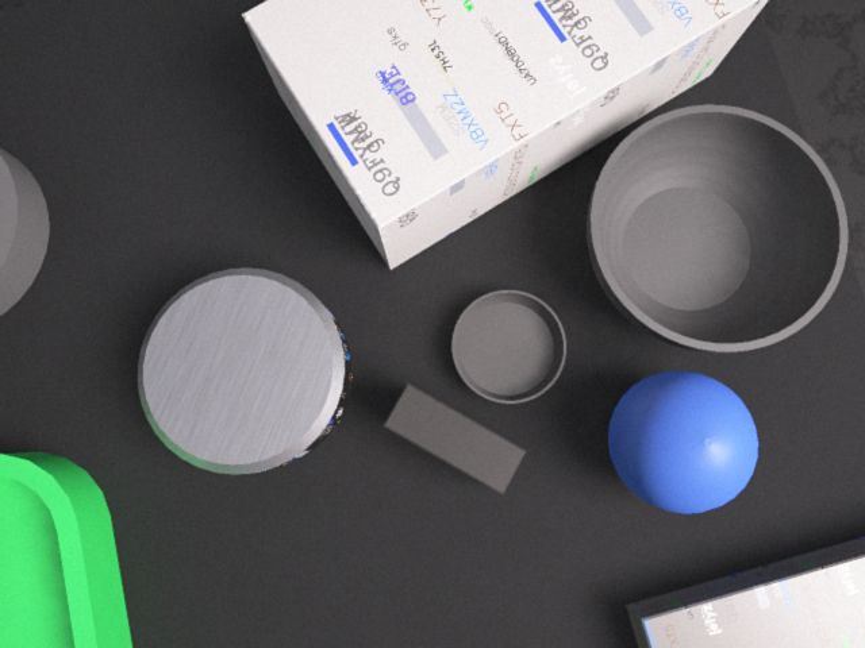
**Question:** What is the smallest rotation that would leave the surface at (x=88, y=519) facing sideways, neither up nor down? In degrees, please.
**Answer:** 0

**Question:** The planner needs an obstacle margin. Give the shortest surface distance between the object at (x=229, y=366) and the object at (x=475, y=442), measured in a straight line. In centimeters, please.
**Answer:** 2.0

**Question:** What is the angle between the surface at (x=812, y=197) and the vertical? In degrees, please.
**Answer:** 10

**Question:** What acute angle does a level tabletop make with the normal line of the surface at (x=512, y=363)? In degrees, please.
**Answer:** 90

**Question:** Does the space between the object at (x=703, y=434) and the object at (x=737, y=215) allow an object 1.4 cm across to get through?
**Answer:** no

